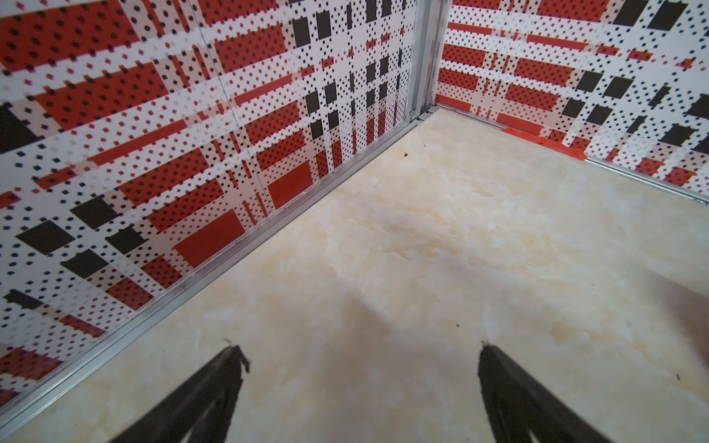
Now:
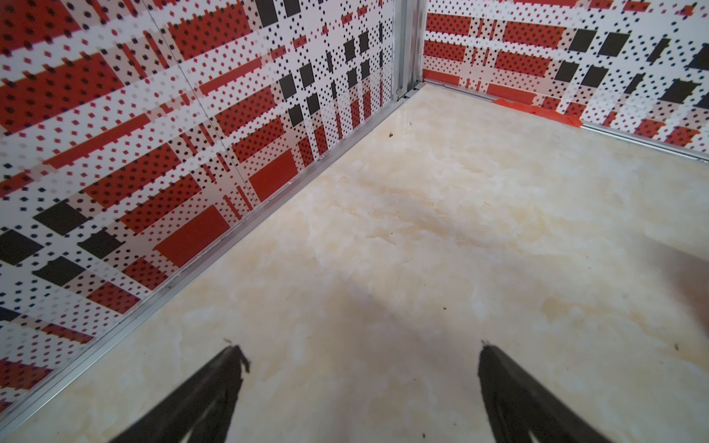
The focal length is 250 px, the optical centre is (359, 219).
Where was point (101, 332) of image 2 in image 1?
[113, 327]
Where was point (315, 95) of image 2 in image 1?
[335, 112]
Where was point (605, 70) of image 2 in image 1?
[609, 110]
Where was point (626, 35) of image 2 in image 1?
[630, 81]
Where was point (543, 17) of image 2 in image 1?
[554, 57]
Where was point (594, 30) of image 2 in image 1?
[600, 73]
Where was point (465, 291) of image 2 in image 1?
[478, 310]
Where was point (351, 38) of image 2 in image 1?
[373, 61]
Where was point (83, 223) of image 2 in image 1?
[113, 219]
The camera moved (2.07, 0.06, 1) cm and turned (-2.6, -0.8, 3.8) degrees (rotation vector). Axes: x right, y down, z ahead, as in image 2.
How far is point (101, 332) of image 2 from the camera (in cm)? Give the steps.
In image 1: (113, 327)
Lens distortion: small
Corrected for the turn = (113, 327) rotated by (2.6, 0.8, -3.8) degrees = (131, 328)
Shift in x = 131 − 101 = 30 px
Pixels from centre = 131 − 359 = -228 px
Depth = (focal length × move right − pixels from centre × move ahead) ÷ shift = (250 × 2.07 − (-228) × 1) ÷ 30 = (517.5 − (-228)) ÷ 30 = 745.5 ÷ 30 = 24.9 cm
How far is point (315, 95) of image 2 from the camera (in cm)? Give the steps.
In image 1: (335, 112)
Lens distortion: small, but non-square pixels can throw off triangulation
Estimated depth ≈ 32.8 cm
